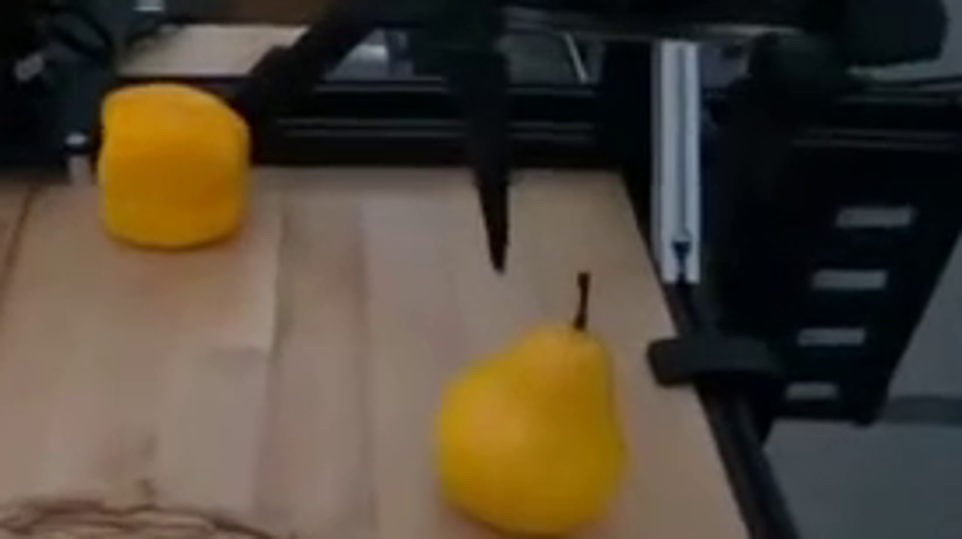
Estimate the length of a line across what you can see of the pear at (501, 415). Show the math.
True size ~ 6.8 cm
Endpoints: (437, 426), (613, 398)
Size in the image = sqrt((613 - 437)**2 + (426 - 398)**2) = 178 px
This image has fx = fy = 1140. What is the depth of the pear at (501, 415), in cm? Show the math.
Distance from the camera = focal length * true size / size in the image = 1140 * 6.8 / 178 = 43.6 cm
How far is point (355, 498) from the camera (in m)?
0.46
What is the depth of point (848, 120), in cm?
66.7
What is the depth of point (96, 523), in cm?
43.3
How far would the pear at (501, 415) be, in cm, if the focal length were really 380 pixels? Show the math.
Distance from the camera = focal length * true size / size in the image = 380 * 6.8 / 178 = 14.5 cm
